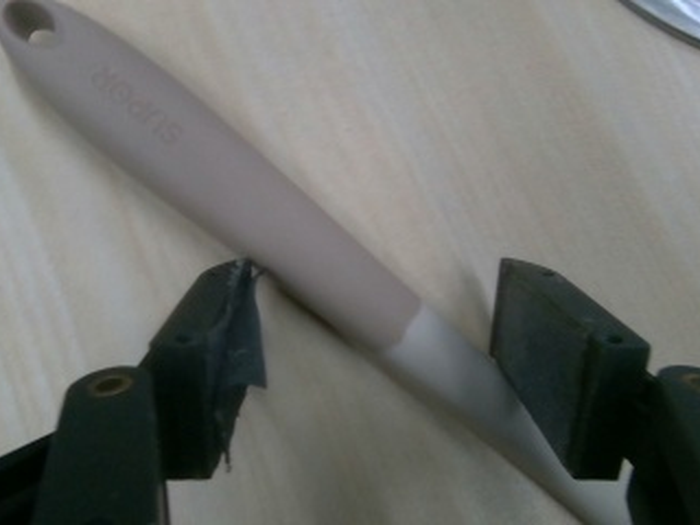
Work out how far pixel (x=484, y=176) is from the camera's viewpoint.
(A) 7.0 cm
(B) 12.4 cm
(B) 12.4 cm

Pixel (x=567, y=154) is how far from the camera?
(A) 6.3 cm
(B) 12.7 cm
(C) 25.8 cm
(B) 12.7 cm

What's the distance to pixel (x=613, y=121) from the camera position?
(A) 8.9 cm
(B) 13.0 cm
(B) 13.0 cm

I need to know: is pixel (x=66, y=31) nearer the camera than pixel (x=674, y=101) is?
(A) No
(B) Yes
(B) Yes

